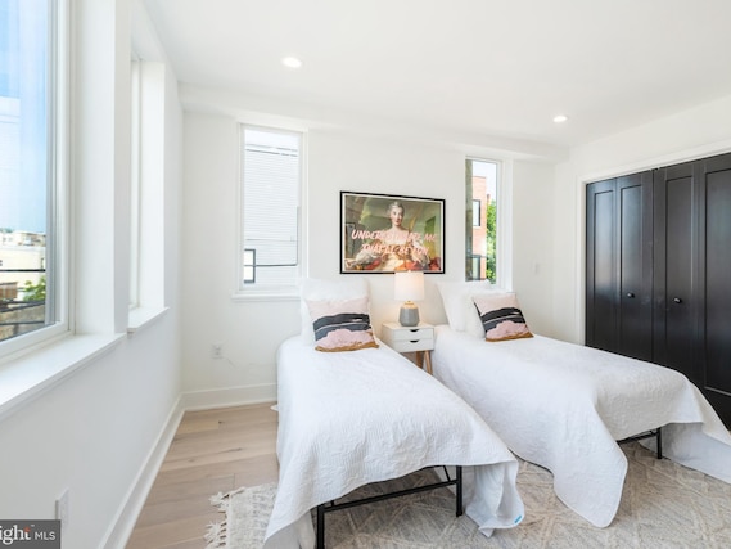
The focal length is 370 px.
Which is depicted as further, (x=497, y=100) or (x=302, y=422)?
(x=497, y=100)

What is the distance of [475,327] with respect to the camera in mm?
3159

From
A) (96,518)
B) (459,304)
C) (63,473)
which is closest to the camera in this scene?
(63,473)

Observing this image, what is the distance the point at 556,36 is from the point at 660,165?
1.83m

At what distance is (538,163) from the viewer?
13.3 feet

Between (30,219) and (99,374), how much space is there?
59cm

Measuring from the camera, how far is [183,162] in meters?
3.00

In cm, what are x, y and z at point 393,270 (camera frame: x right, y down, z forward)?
(28, -4, 355)

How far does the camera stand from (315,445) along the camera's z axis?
4.90 feet

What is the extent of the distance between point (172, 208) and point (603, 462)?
9.73ft

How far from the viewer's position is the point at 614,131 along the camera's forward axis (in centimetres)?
341

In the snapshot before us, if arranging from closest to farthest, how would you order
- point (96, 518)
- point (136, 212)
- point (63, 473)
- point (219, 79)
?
1. point (63, 473)
2. point (96, 518)
3. point (136, 212)
4. point (219, 79)

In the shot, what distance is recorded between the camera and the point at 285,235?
336cm

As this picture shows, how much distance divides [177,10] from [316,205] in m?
1.63

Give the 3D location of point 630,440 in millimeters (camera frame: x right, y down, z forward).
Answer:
(1692, 1058, 2251)

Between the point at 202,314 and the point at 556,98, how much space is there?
131 inches

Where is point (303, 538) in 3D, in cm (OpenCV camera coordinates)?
(-25, 107, 149)

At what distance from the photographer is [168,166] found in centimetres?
245

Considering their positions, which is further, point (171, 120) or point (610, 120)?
point (610, 120)

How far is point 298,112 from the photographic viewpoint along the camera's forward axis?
3.03 meters

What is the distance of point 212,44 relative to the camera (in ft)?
7.49

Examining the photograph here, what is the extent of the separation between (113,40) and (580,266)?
4.11 metres

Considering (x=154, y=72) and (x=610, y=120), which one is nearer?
(x=154, y=72)
